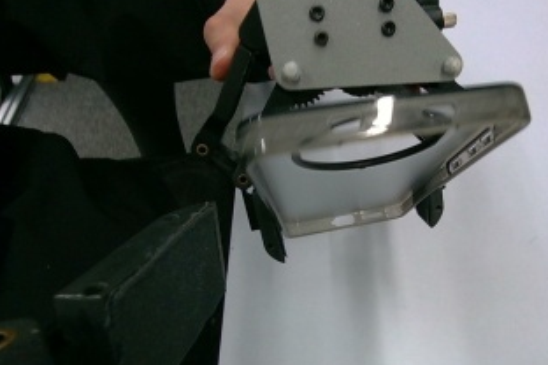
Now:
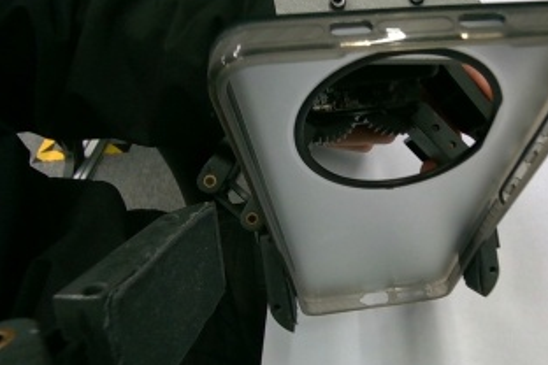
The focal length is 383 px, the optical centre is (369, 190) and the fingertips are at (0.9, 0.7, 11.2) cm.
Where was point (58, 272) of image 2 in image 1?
[24, 231]
